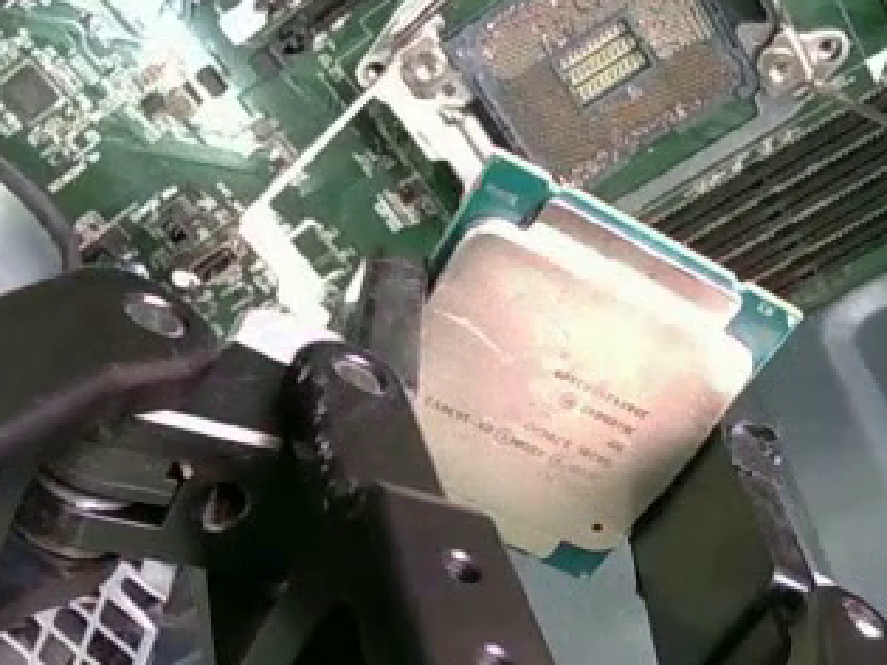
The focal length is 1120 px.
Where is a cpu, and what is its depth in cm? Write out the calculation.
Pixel: (581, 401)
Edges: (424, 302), (697, 448)
Size in the image = √((697 − 424)² + (448 − 302)²) = 310 px
Physical size ≈ 4.2 cm
Depth = focal length × physical size ÷ size in the image = 1120 × 4.2 ÷ 310 = 15.2 cm
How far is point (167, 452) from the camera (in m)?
0.104
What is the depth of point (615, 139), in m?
0.277
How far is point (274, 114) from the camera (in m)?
0.277
